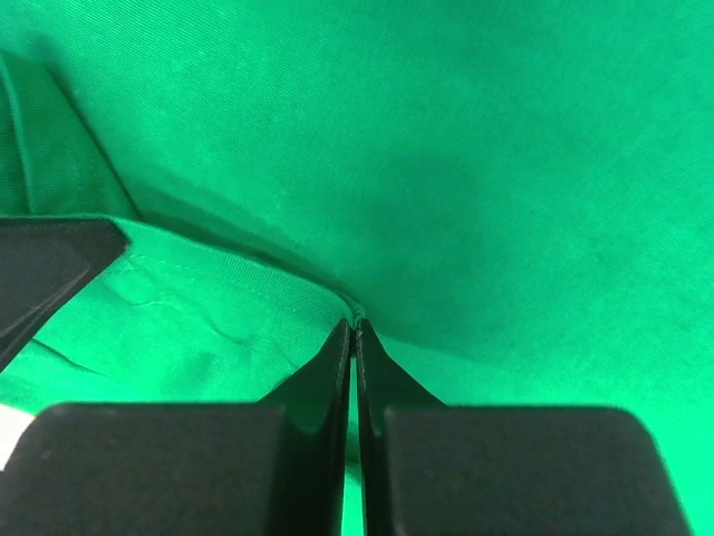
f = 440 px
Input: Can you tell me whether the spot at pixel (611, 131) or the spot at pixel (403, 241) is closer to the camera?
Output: Should be the spot at pixel (611, 131).
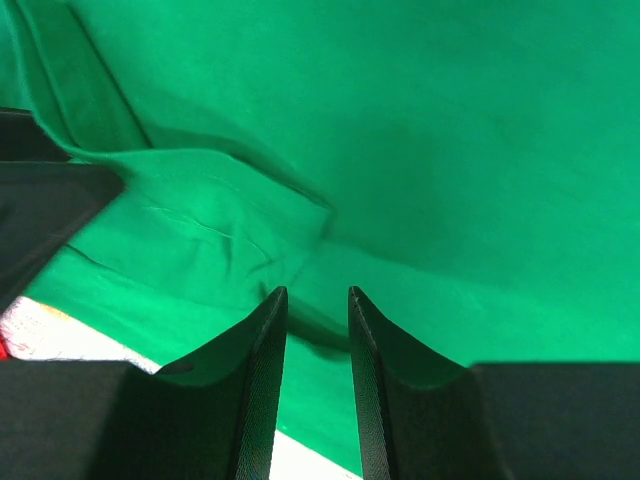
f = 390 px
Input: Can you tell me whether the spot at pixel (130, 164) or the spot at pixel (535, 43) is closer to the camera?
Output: Should be the spot at pixel (535, 43).
